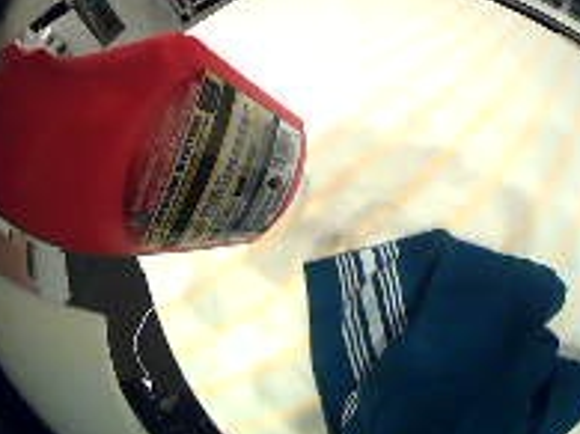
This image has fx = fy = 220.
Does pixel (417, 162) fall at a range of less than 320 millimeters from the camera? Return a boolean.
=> True
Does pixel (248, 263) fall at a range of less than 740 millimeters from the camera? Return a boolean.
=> True
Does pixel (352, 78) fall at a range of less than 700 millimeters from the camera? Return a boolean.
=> True
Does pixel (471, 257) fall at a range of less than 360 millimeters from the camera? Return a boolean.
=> True
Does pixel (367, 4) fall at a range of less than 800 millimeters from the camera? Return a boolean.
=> True
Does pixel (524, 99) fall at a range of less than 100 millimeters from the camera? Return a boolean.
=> False
